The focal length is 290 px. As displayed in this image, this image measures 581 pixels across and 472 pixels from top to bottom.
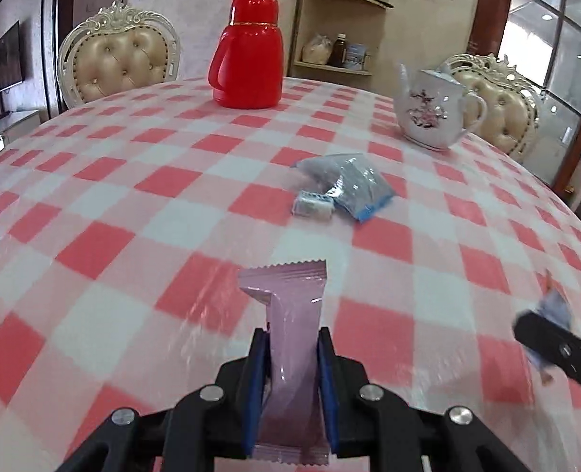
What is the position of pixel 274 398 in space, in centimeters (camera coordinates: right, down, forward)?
(-0.7, 6.3, 10.1)

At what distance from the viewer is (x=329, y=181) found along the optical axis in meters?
0.275

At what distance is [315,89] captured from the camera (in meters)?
0.746

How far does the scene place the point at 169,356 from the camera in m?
0.146

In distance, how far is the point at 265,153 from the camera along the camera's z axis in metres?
0.364

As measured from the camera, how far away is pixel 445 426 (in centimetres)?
5.8

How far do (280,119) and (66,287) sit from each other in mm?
426

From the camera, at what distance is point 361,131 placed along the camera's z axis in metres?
0.496

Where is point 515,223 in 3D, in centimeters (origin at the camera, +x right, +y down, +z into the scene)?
(32.2, -2.7, 33.1)

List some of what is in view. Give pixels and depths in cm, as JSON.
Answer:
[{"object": "wall shelf", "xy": [337, 28], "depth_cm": 110.7}, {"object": "red-and-white checked table", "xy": [104, 219], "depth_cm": 23.2}, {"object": "long pink snack packet", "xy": [295, 333], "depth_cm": 10.6}, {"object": "small white packet", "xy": [314, 205], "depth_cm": 25.7}, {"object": "white flowered teapot", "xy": [433, 112], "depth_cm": 43.6}, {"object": "red thermos jug", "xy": [249, 55], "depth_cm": 46.1}]

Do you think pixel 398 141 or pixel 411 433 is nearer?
pixel 411 433

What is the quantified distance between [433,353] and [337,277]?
8.8 cm

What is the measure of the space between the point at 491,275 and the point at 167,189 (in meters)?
0.332

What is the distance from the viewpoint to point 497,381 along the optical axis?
0.486 ft

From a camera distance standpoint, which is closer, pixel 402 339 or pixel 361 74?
pixel 402 339

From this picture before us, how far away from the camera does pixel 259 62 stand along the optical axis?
1.560 ft

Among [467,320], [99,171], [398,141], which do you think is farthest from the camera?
[398,141]

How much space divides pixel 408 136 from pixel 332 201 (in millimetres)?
342
